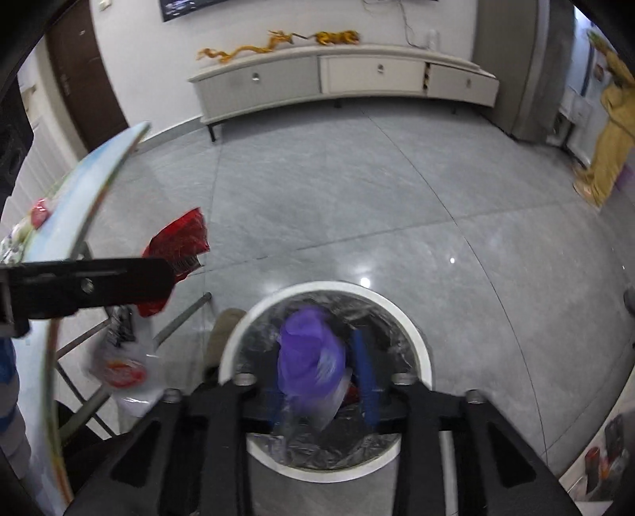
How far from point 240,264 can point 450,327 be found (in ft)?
1.924

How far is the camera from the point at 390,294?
1.952ft

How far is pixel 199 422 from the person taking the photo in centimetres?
6.1

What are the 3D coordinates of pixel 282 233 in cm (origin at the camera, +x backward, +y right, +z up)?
(-72.0, -12.1, 10.8)

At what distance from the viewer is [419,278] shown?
24.12 inches

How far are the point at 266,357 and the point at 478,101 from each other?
5.861ft

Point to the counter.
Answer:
[79, 191]

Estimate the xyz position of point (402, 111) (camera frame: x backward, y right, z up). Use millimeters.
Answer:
(-1188, 477, 953)

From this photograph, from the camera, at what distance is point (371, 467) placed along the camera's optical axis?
0.637 ft

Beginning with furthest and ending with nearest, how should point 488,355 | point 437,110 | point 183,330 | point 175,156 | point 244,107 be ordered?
1. point 437,110
2. point 175,156
3. point 244,107
4. point 183,330
5. point 488,355

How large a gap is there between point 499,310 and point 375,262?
15.19 inches

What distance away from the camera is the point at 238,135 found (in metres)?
1.106

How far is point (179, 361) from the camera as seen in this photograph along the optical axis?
1.730ft

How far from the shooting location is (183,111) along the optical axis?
112.2 centimetres

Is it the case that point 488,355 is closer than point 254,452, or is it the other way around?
point 254,452

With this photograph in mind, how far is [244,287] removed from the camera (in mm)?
632

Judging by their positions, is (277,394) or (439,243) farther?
(439,243)

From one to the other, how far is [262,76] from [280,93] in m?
0.141
